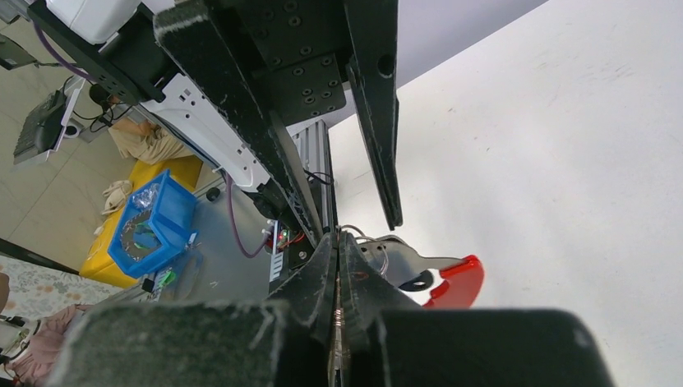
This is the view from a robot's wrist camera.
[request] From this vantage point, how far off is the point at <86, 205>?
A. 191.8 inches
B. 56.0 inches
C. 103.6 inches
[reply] C.
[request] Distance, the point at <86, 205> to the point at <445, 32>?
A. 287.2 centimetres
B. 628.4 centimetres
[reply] A.
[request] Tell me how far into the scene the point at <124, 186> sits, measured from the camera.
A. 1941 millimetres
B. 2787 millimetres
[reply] B.
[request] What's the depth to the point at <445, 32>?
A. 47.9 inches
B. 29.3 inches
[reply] B.
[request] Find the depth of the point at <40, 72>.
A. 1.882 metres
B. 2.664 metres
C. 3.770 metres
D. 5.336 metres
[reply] B.
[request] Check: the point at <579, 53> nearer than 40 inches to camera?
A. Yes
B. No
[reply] A.
